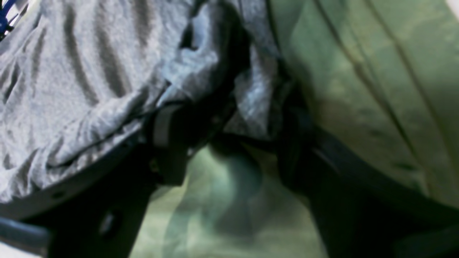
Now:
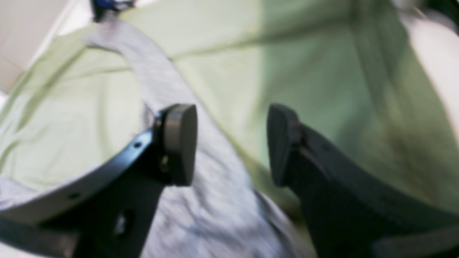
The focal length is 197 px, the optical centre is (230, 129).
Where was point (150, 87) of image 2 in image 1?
[37, 112]
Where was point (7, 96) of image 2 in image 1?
out of view
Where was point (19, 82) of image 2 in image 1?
out of view
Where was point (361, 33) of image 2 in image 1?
out of view
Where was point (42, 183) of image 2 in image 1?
out of view
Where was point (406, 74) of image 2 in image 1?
out of view
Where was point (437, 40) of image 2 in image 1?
out of view
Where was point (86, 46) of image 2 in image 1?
out of view
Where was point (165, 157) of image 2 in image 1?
on the gripper
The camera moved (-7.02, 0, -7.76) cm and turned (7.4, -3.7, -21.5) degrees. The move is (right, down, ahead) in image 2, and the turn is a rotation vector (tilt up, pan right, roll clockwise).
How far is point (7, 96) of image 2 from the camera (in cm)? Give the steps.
In image 1: out of view, so can't triangulate
Depth by eye ≈ 54.8 cm
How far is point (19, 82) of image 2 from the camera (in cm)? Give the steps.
In image 1: out of view, so can't triangulate
Depth by eye ≈ 56.4 cm
